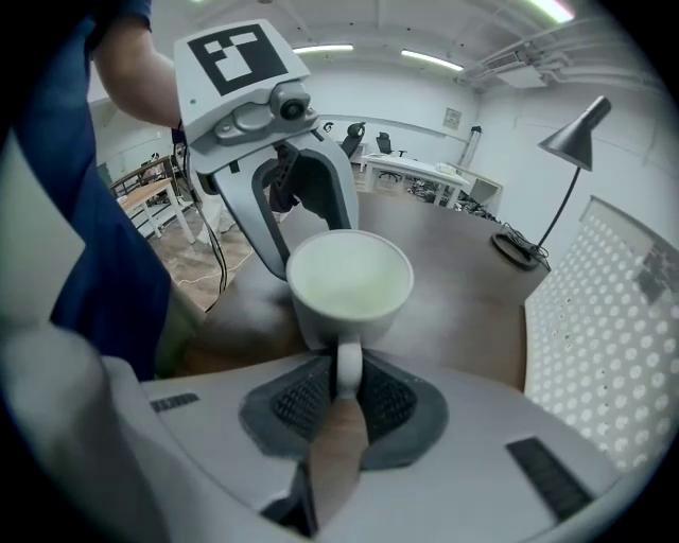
What's the depth to pixel 463,252, in mm? No need to be exact. Tell me briefly. Close to 288 millimeters.
What is the true 3D distance from pixel 418,141 to pixel 389,208, in mm? No need to be exact. Tell me briefly. Around 4984 millimeters.
I want to know how far pixel 251,180 is from the camera. (in mm) No need to be exact. Tell me briefly. Estimated at 94 millimeters.
For this image, determine the depth of pixel 389,208. (in mm) No need to be exact. Answer in a sentence. I'd say 402 millimeters.
Measure how far pixel 251,180 and pixel 291,227 are from each other. (in mm) No need to be exact. Tell me briefly. About 218 millimeters apart.
